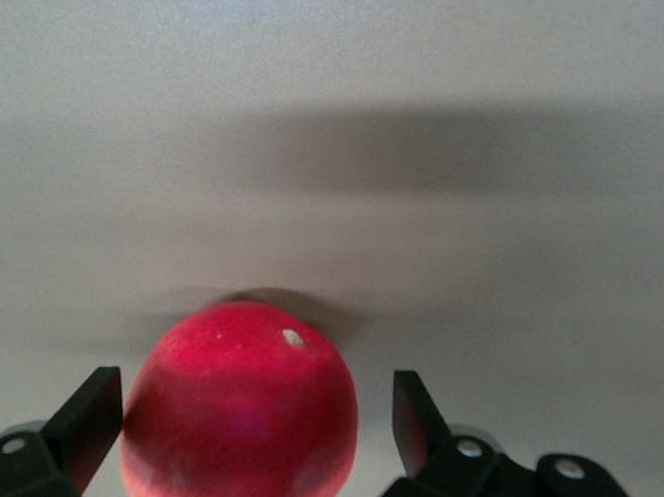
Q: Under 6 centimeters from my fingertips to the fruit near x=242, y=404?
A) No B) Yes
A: B
